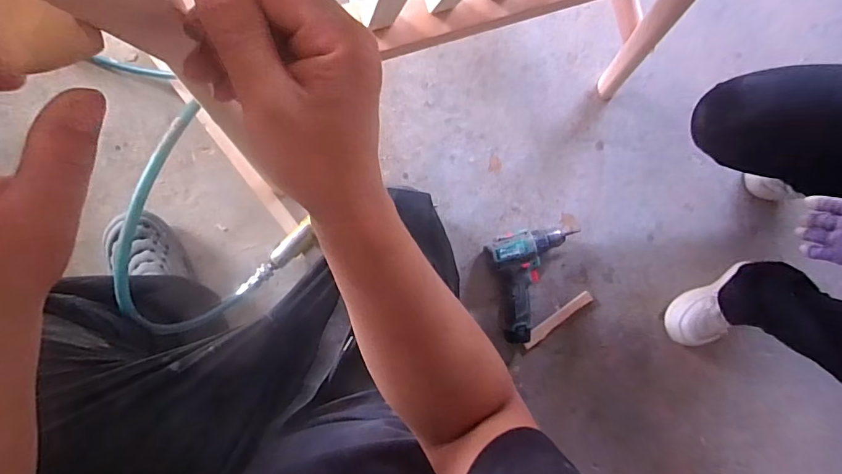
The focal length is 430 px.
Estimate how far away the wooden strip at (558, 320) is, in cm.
87.5
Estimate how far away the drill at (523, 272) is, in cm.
85.6
